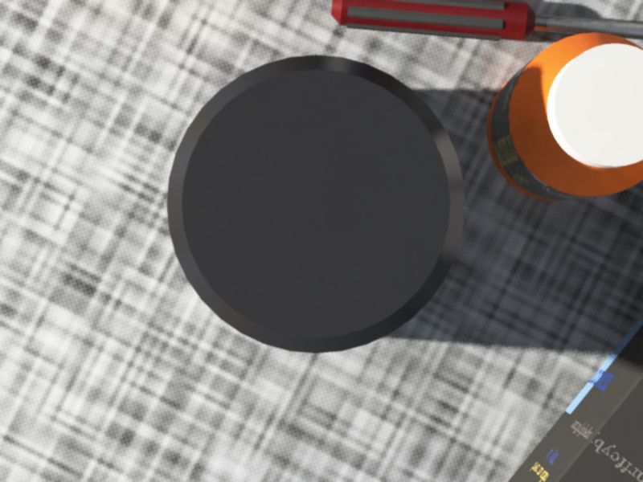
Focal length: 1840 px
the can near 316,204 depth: 0.452 m
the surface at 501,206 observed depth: 0.562 m
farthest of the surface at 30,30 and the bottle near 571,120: the surface at 30,30
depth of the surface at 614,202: 0.562 m
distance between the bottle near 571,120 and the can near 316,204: 0.066 m
